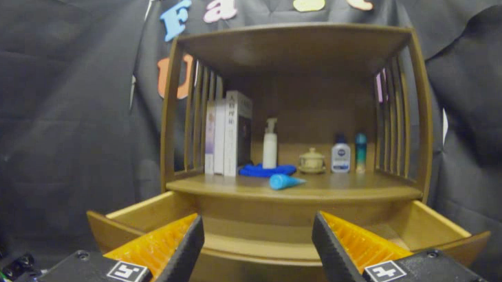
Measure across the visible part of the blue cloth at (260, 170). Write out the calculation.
Physical span ≈ 15.8 cm
Opposite edges: (240, 169), (295, 172)
Span in pixels = √((295 - 240)² + (172 - 169)²) = 55 px
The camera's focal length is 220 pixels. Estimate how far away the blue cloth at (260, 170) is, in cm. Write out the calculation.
Depth = focal length · physical span / span in pixels = 220 · 15.8 / 55 = 63.2 cm
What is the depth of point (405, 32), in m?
0.357
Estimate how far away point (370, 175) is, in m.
0.574
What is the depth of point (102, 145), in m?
0.962
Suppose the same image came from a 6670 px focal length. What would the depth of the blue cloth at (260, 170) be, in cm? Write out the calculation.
Depth = focal length · physical span / span in pixels = 6670 · 15.8 / 55 = 1916.1 cm
